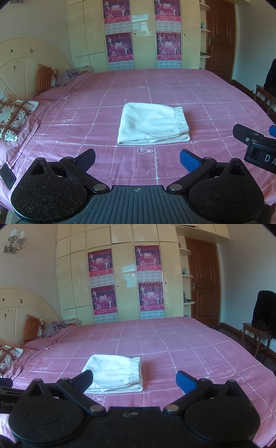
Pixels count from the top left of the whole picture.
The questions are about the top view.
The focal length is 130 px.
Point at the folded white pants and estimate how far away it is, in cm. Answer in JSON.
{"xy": [153, 125], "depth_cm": 54.5}
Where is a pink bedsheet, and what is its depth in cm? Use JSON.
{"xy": [198, 96], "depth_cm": 78.8}
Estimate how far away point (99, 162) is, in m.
0.440
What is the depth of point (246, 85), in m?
2.030
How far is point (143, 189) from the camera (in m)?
0.062
